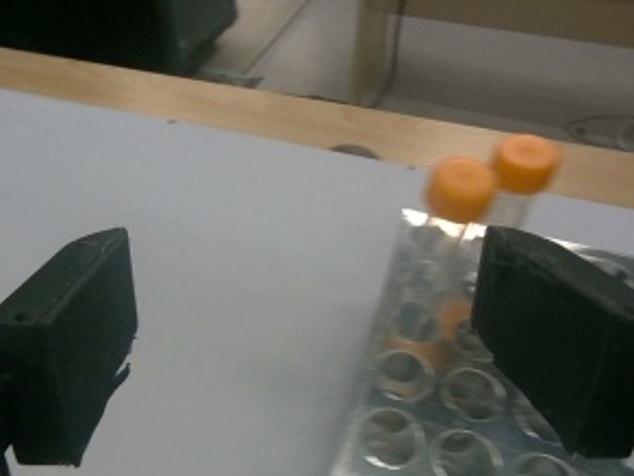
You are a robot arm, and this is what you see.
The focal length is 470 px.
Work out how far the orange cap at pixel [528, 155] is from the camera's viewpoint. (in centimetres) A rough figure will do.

Approx. 16 cm

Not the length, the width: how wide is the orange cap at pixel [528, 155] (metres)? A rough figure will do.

Approx. 0.02 m

